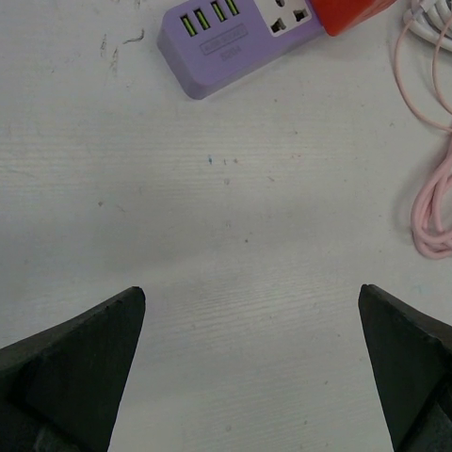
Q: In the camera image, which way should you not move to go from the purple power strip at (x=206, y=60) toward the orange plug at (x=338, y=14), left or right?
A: Left
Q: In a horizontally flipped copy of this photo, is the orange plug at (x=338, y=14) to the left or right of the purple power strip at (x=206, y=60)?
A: Left
